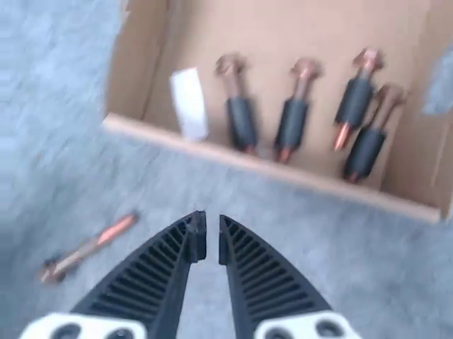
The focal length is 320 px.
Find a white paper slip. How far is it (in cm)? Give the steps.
Position in the image: (188, 102)
Opposite edges: (174, 108), (204, 102)
Span in pixels = sqrt((204 - 174)^2 + (108 - 102)^2) = 31 px
Physical span: about 2.2 cm
Distance = focal length * physical span / span in pixels = 320 * 2.2 / 31 = 22.7 cm
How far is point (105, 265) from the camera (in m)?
0.228
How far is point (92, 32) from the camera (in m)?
0.229
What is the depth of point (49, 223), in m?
0.226
